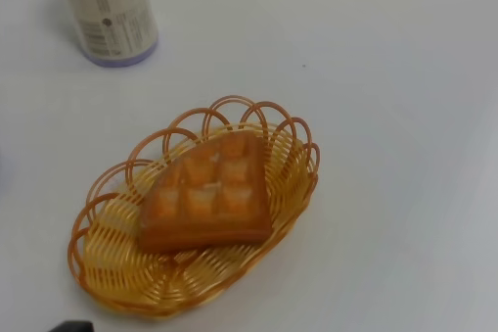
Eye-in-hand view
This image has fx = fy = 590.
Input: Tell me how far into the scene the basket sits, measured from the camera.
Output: ~378 millimeters
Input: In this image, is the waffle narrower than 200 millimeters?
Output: yes
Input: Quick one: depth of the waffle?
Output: ~373 millimeters
